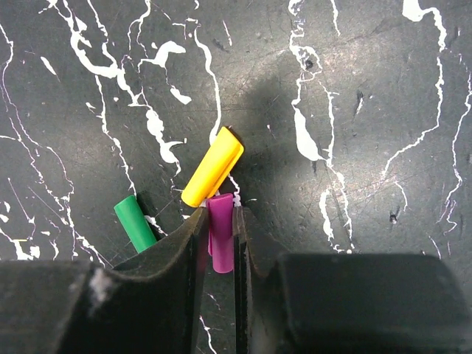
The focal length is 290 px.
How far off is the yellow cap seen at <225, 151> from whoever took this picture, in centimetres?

13.5 cm

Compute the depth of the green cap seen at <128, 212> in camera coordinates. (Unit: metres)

0.147 m

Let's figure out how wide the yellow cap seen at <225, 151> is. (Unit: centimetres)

1.4 cm

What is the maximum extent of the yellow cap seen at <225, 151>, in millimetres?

41 mm

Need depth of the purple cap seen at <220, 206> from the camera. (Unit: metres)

0.141 m

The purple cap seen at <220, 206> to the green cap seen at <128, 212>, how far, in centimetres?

4.7 cm

